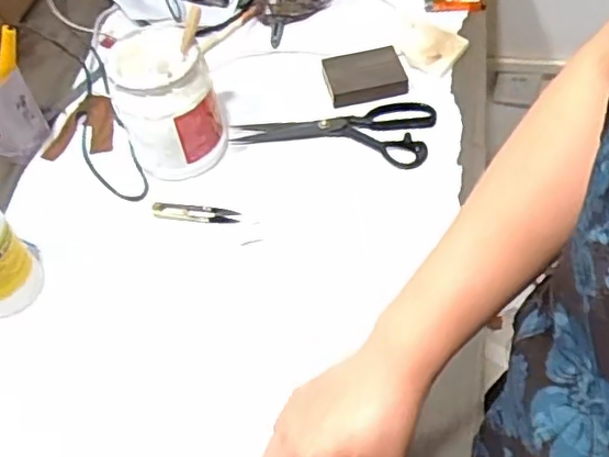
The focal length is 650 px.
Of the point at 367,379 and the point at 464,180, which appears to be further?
the point at 464,180

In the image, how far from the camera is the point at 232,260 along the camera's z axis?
745mm

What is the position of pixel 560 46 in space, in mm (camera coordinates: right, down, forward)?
(552, -392, 1410)

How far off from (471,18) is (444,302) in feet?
2.33

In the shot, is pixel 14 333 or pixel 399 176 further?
pixel 399 176

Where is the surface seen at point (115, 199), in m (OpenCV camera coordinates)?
(-0.231, -0.036, 0.797)

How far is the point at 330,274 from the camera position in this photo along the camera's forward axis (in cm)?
73.0

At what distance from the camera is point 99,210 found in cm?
78.7

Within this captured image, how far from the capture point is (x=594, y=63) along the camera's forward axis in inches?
14.66

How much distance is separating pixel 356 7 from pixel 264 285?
1.741 ft

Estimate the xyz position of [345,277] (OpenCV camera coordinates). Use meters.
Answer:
(0.045, 0.054, 0.727)

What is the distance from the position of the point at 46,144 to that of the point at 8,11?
0.37m

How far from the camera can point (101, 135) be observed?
924mm

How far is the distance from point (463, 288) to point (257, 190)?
438mm

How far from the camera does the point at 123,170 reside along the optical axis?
840 mm

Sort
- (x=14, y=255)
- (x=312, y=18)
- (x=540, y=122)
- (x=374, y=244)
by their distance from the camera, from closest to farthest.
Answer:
(x=540, y=122) → (x=14, y=255) → (x=374, y=244) → (x=312, y=18)

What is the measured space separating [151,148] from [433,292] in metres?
0.53

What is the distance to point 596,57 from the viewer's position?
0.37m

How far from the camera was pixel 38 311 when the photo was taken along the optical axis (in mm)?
726

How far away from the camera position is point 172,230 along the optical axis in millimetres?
774

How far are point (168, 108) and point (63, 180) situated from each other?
18.7cm

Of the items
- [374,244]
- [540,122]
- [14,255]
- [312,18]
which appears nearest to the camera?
[540,122]

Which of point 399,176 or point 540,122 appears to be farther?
point 399,176
